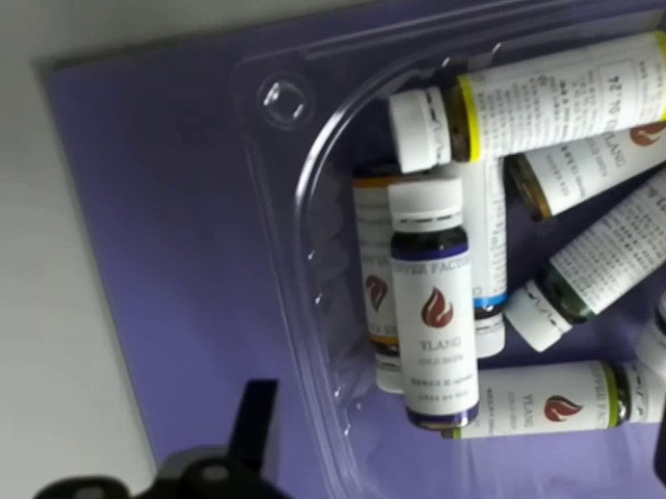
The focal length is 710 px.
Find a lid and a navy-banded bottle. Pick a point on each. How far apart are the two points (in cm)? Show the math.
Lid: pixel (416, 106), depth ≈ 19.1 cm
Navy-banded bottle: pixel (429, 249), depth ≈ 20.6 cm
Offset across the image ≈ 3.7 cm
Depth offset = 20.6 − 19.1 = 1.5 cm
Straight-line distance = √(offset across the image² + depth offset²) = √(3.7² + 1.5²) = 4.0 cm
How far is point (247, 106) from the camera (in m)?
0.241
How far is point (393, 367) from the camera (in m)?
0.243
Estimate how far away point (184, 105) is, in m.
0.244
